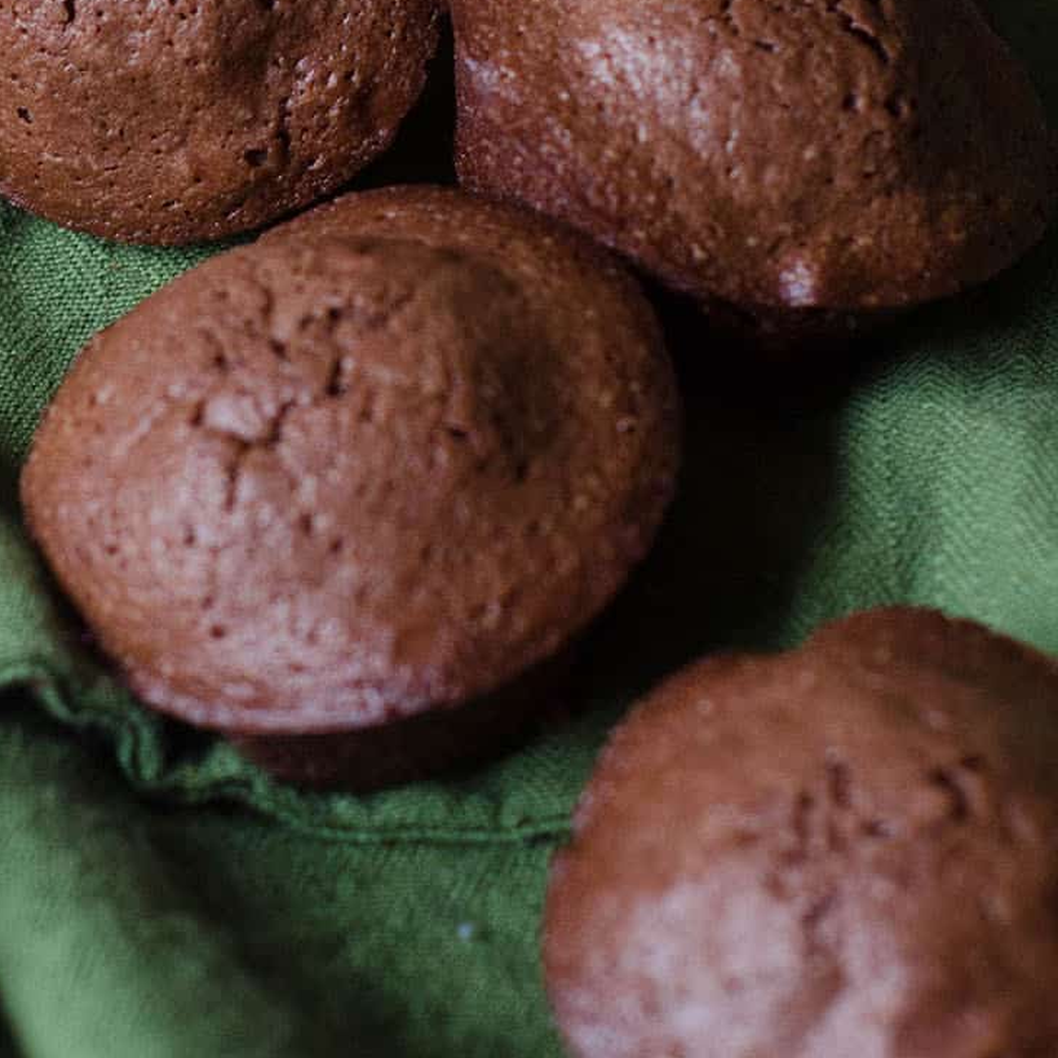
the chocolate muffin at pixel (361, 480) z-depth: 25.4 cm
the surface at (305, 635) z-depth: 25.4 cm
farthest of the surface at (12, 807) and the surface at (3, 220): The surface at (3, 220)
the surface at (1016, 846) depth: 23.8 cm
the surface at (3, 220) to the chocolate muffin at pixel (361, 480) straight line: 5.5 cm
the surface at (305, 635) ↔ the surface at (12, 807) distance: 2.4 cm
